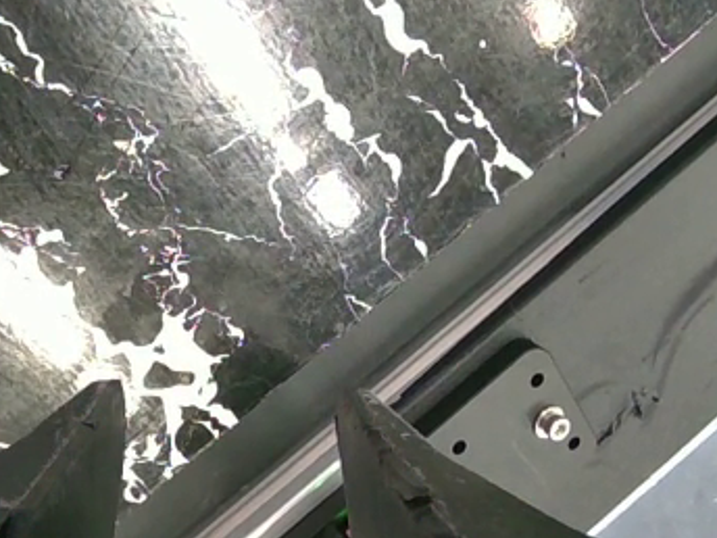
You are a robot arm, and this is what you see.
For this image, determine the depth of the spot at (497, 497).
9.6 centimeters

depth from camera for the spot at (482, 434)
33.1 centimeters

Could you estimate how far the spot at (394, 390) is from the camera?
31.6 centimeters

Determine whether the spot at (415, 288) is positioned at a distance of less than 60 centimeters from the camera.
Yep

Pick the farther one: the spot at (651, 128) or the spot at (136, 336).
The spot at (651, 128)

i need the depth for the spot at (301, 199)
26.9 centimeters

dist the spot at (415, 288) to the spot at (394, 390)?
4.2 centimeters

